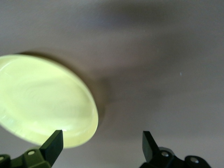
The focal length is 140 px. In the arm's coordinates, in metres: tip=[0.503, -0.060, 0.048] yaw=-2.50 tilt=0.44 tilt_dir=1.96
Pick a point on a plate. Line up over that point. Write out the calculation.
Plate: pixel (42, 101)
Going straight down, the gripper lands at: (109, 104)
Error right in the picture ≈ -0.112 m
Error up in the picture ≈ -0.003 m
Picture right, in the arm's axes = (cos(yaw), sin(yaw)) = (cos(-2.50), sin(-2.50)) = (-0.801, -0.598)
Picture up, in the arm's axes = (-sin(yaw), cos(yaw)) = (0.598, -0.801)
Move = error right × picture right + error up × picture up = -0.112 × (-0.801, -0.598) + (-0.003) × (0.598, -0.801) = (0.088, 0.069) m
New position = tip + move = (0.503, -0.060) + (0.088, 0.069) = (0.591, 0.009) m
Distance to move = √(0.088² + 0.069²) = 0.112 m
Lined up to begin with (within 0.02 m)? 0.112 ≥ 0.02, so no
